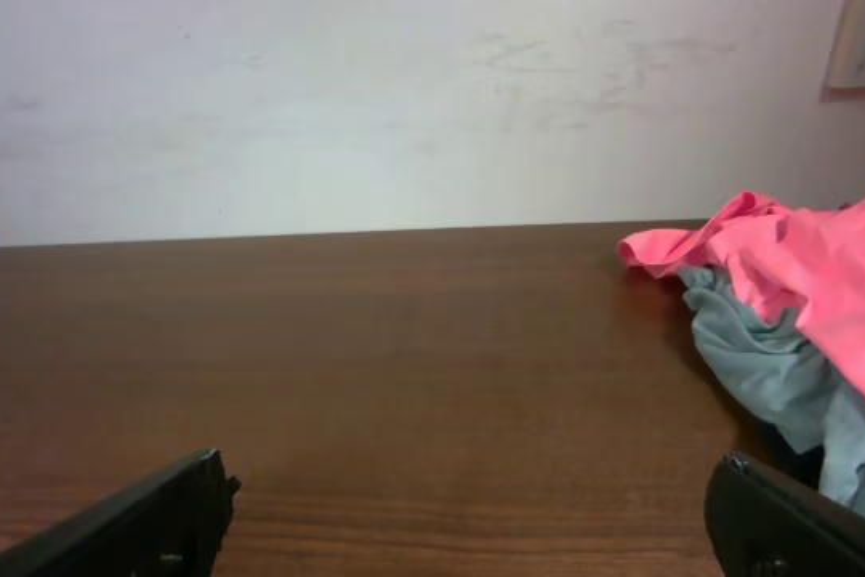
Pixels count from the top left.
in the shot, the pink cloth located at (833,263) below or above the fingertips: Above.
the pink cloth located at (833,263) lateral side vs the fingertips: Right.
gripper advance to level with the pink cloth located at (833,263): 262 millimeters.
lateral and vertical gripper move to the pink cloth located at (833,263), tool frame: 252 millimeters to the right, 62 millimeters down.
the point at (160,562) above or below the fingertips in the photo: Below.
